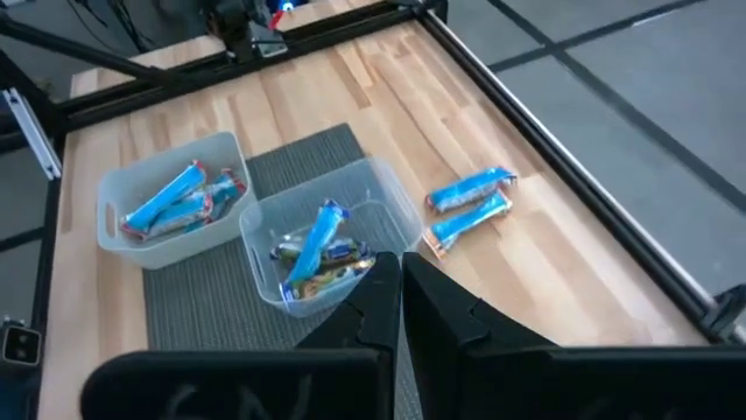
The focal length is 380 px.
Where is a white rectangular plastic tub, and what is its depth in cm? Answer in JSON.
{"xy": [131, 184], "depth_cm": 54.4}
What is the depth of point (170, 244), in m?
0.486
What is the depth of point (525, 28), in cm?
216.4
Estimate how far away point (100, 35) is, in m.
1.573
